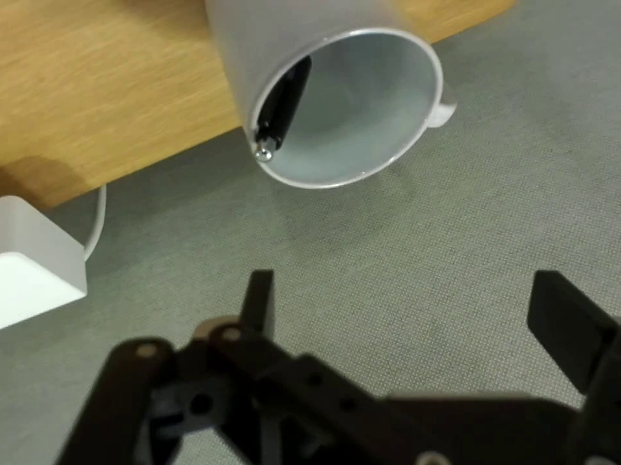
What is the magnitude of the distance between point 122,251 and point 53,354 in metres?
0.11

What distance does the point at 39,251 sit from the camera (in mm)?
290

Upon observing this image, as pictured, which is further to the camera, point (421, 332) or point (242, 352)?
point (421, 332)

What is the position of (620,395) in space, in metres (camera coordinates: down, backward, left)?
(0.030, -0.087, -0.057)

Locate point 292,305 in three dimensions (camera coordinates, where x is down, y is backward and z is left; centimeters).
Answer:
(6.1, -39.6, 1.5)

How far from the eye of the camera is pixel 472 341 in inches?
14.06

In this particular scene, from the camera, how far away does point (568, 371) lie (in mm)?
135

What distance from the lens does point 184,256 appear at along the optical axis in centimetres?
43.5

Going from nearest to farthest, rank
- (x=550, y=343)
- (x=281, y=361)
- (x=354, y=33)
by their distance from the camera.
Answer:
(x=281, y=361) → (x=550, y=343) → (x=354, y=33)

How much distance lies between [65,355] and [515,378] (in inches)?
14.55

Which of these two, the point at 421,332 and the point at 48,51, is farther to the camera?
the point at 421,332

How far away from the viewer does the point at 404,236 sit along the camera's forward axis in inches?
15.93

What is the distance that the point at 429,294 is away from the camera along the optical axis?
0.38m

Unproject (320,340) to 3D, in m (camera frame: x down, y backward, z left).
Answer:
(0.087, -0.379, -0.008)

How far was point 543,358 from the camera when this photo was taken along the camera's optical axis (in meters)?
0.34

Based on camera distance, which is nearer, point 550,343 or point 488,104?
point 550,343

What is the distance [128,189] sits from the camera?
1.570 feet

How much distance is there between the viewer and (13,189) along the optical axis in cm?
34.4

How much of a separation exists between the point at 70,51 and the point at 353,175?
0.18m

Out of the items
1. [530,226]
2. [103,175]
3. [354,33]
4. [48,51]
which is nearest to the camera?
[354,33]

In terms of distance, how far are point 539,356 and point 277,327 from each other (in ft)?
0.65

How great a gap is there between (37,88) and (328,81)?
0.17 m

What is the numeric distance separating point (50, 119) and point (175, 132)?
0.263ft
